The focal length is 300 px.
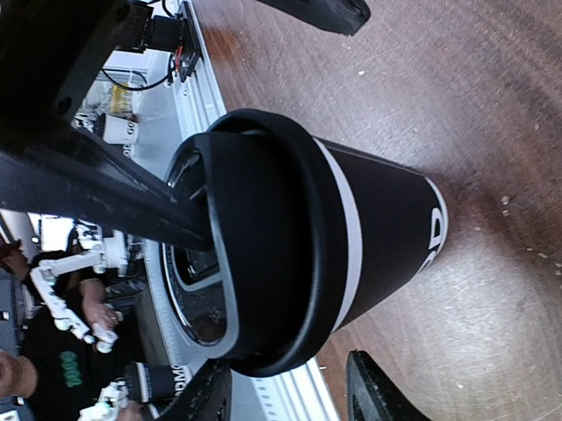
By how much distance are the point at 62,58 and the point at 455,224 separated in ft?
0.605

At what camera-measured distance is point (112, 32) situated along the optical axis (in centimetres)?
8.5

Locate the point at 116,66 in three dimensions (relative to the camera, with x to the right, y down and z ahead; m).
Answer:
(-0.442, -0.372, 0.632)

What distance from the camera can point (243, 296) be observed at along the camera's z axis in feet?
0.205

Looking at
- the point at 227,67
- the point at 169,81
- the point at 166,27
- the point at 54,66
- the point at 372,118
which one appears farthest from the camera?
the point at 169,81

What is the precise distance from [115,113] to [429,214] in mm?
963

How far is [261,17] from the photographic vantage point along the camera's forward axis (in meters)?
0.269

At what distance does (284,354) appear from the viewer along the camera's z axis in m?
0.072

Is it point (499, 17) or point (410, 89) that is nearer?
point (499, 17)

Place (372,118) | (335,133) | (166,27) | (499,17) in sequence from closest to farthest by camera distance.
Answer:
(499,17)
(372,118)
(335,133)
(166,27)

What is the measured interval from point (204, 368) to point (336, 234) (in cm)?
5.7

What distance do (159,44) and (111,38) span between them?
41.4 cm

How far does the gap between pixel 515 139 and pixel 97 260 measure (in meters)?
1.122

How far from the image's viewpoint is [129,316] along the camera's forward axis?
0.915 metres

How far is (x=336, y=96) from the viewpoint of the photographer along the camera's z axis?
0.657ft

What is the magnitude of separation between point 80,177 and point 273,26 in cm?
26.1

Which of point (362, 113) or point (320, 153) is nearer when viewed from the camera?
point (320, 153)

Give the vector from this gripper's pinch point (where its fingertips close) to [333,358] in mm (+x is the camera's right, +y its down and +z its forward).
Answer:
(36, 64, 121)

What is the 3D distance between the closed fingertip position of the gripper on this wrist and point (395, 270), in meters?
0.050

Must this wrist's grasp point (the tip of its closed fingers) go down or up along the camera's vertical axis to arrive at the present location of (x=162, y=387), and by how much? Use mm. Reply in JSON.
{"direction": "down", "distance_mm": 277}

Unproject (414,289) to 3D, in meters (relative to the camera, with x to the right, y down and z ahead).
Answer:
(0.076, 0.048, 0.160)

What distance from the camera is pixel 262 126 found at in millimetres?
81

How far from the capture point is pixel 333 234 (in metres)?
0.067

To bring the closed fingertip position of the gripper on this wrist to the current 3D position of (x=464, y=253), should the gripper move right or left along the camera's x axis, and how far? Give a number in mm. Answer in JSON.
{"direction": "right", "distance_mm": 92}

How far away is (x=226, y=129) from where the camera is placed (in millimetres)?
96

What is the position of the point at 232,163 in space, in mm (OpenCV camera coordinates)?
(-12, -10, 68)

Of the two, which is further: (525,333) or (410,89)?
(410,89)
